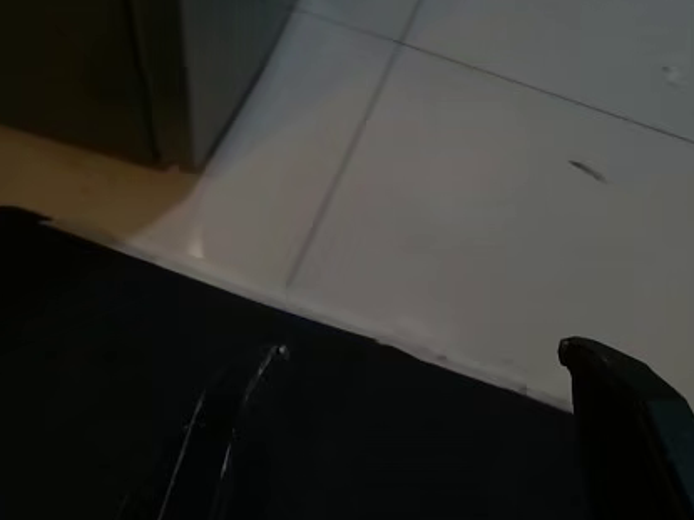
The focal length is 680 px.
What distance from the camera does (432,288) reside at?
0.884 metres

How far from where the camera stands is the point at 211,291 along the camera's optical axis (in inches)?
33.20

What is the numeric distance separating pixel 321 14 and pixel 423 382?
67.8 cm

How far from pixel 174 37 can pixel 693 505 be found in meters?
0.724

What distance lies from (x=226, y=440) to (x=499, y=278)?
0.849 meters

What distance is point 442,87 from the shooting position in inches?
42.91

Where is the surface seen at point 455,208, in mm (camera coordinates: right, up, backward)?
(155, 74, -959)

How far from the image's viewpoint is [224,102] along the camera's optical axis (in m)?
0.908

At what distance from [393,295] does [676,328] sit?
1.266 ft

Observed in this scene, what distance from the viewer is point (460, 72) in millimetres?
1116

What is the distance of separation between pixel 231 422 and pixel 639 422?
5.1cm

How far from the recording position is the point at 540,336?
0.864m

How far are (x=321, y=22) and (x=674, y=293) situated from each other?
2.309ft

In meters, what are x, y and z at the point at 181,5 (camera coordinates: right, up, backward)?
(-0.164, 0.252, -0.670)

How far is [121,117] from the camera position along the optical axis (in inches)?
33.79

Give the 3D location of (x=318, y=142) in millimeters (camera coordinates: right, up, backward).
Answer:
(-41, 172, -993)

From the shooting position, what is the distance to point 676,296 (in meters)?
0.924

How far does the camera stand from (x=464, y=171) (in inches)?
39.27
